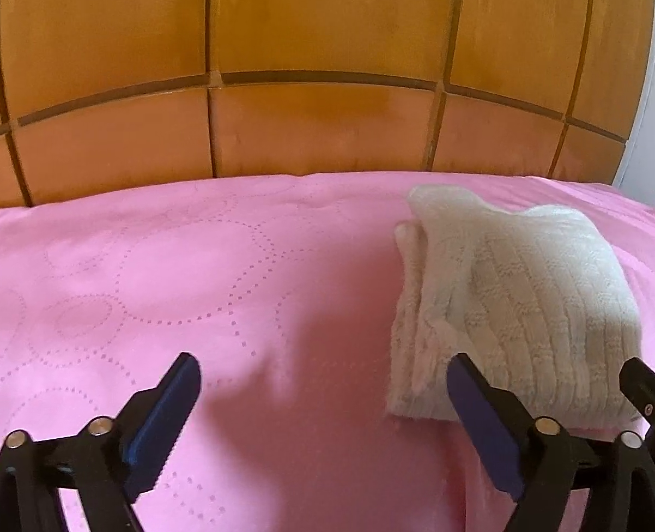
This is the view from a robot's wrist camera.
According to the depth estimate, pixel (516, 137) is 0.589 m from the camera.
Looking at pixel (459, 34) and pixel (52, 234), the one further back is pixel (459, 34).
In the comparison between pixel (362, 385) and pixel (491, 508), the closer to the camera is pixel (491, 508).
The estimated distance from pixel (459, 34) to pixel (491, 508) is 0.632 m.
